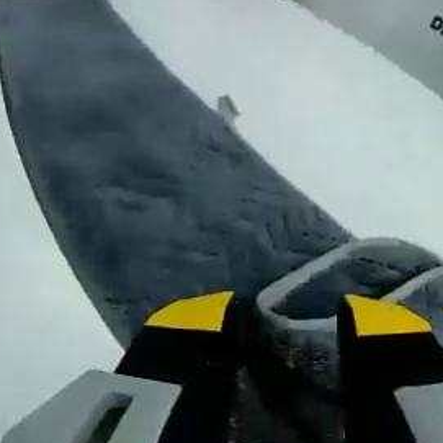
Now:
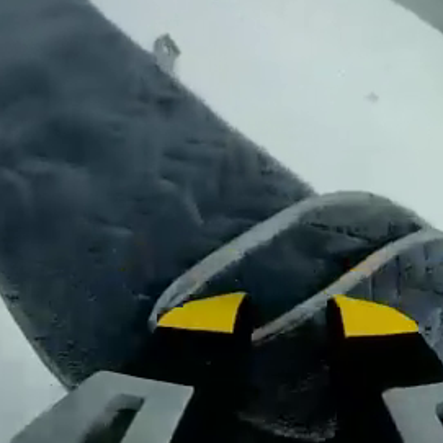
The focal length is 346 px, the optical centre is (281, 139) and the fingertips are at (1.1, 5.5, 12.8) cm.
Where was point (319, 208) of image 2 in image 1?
[363, 248]
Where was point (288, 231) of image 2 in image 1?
[341, 263]
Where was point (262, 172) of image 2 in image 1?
[315, 218]
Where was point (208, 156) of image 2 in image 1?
[272, 202]
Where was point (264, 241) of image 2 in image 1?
[323, 269]
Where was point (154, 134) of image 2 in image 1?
[223, 179]
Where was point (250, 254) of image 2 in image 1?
[315, 278]
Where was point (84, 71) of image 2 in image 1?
[151, 114]
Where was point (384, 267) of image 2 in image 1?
[416, 292]
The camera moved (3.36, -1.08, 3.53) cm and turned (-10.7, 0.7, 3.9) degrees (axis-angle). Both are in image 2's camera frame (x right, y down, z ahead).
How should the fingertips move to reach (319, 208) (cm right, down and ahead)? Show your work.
Same point in image 1: (363, 248)
Lens distortion: too large to triangulate
Depth by eye ≈ 16.2 cm
Right of the camera = (x - centre x) × depth / focal length = (319 - 281) × 16.2 / 346 = 1.8 cm
Down from the camera = (y - centre y) × depth / focal length = (208 - 139) × 16.2 / 346 = 3.2 cm
From the fingertips = (right, down, depth) - fingertips = (1.8, 3.2, 16.2) - (1.1, 5.5, 12.8) = (0.7, -2.3, 3.4) cm
Would the fingertips close on that exact spot? no
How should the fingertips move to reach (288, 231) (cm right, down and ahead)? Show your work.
Same point in image 1: (341, 263)
Lens distortion: too large to triangulate
Depth by eye ≈ 15.5 cm
Right of the camera = (x - centre x) × depth / focal length = (288 - 281) × 15.5 / 346 = 0.3 cm
Down from the camera = (y - centre y) × depth / focal length = (231 - 139) × 15.5 / 346 = 4.1 cm
From the fingertips = (right, down, depth) - fingertips = (0.3, 4.1, 15.5) - (1.1, 5.5, 12.8) = (-0.8, -1.4, 2.7) cm
Would the fingertips close on that exact spot? no
